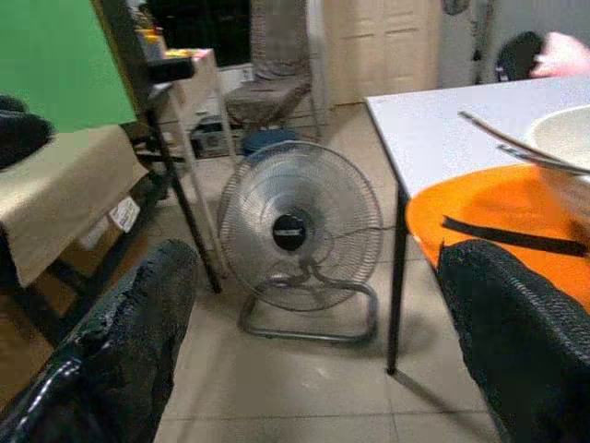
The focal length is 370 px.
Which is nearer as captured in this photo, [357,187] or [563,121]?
[563,121]

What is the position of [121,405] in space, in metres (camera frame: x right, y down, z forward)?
(-0.030, 0.032, 0.064)

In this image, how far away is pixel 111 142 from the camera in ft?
1.99

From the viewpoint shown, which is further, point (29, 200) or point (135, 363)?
point (29, 200)

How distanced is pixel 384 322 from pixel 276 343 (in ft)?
0.97

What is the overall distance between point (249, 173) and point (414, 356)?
24.10 inches

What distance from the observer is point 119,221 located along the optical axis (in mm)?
656

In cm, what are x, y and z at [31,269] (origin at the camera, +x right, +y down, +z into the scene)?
(-30.4, 6.0, 43.0)

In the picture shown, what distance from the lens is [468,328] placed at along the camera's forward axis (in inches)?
3.25

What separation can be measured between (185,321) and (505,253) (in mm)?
75

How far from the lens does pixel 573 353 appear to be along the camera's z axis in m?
0.06

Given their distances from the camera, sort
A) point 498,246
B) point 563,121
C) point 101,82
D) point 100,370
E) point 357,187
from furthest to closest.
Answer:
point 357,187, point 101,82, point 563,121, point 498,246, point 100,370

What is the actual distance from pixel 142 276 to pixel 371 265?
818mm

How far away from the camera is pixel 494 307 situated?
2.93 inches

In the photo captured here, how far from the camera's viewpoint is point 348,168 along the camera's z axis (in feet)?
2.76

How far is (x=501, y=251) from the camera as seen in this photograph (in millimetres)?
81

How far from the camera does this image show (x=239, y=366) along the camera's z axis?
0.96 m
